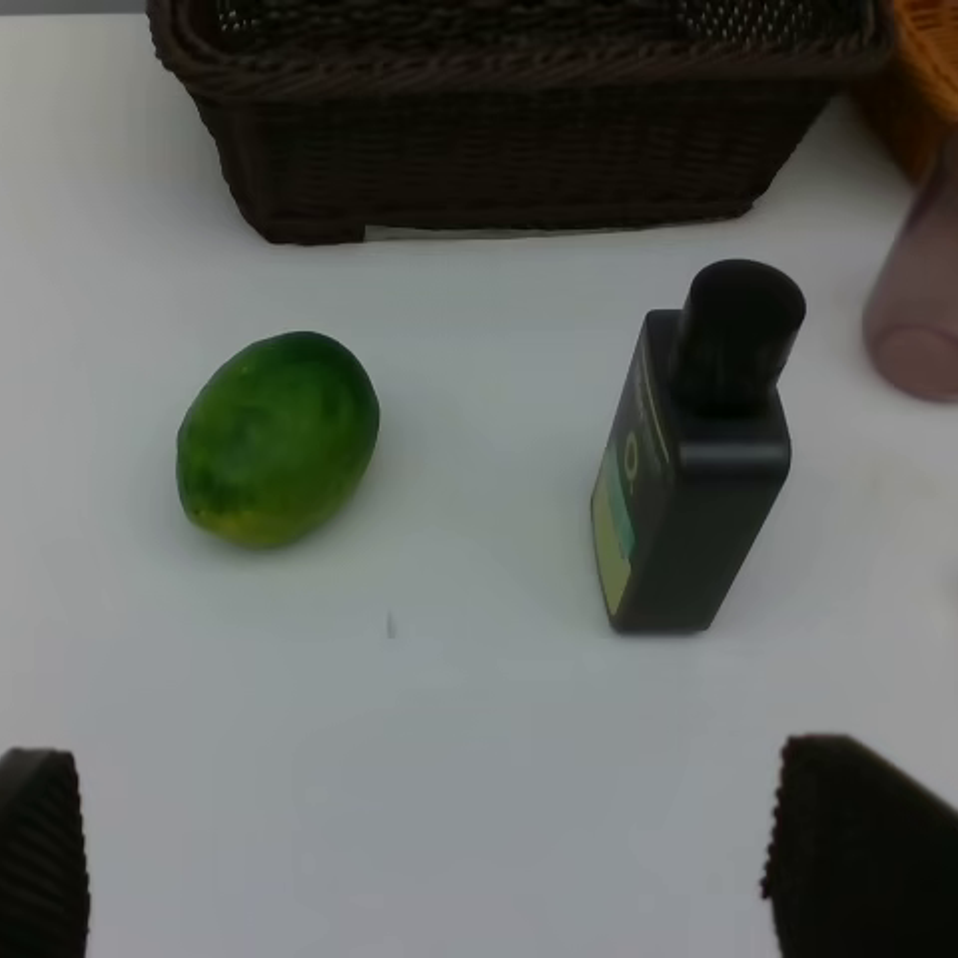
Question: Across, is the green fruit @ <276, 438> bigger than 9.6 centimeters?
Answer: no

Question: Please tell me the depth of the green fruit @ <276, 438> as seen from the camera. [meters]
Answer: 0.392 meters

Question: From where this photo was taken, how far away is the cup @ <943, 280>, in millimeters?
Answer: 459 millimeters

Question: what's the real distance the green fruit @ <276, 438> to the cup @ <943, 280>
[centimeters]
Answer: 26.1 centimeters

